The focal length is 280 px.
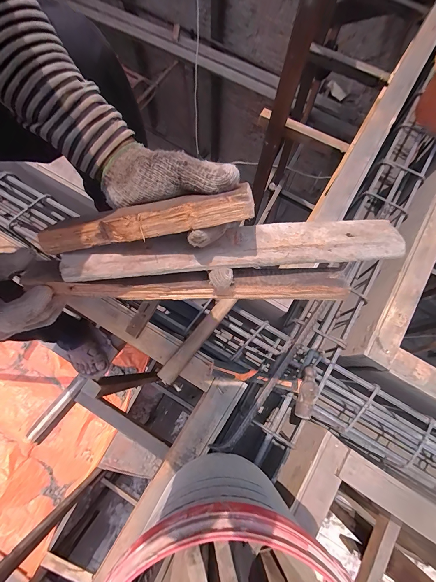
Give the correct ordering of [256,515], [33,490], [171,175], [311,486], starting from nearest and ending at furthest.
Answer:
[171,175], [256,515], [311,486], [33,490]

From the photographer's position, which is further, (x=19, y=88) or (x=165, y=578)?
(x=165, y=578)

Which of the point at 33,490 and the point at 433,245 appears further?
the point at 33,490

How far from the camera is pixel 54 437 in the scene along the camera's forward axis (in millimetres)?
1904

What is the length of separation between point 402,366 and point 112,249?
71.8 centimetres

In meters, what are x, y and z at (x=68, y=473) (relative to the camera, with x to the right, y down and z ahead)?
(-0.986, 1.199, 1.870)

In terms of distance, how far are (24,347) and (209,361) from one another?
192.0 cm

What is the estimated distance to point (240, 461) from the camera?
623 mm

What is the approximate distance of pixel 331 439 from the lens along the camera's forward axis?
0.637 m

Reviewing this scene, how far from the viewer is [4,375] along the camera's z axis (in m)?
1.974

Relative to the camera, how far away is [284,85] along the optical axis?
1319 mm

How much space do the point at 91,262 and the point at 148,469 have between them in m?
2.028

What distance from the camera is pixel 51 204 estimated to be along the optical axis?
2.821 feet

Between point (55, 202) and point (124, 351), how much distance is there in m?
1.472

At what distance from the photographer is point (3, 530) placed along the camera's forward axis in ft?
5.674

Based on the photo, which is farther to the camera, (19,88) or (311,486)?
(311,486)

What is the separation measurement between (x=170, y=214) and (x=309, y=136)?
56.35 inches

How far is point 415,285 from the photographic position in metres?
0.725

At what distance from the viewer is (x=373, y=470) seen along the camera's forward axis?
622mm

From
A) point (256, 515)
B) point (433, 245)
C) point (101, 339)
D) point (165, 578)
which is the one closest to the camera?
point (256, 515)

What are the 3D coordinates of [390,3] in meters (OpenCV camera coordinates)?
(1.023, -1.709, 1.690)

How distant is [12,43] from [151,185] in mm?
172

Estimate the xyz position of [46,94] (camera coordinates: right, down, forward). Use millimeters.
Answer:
(-157, -179, 259)
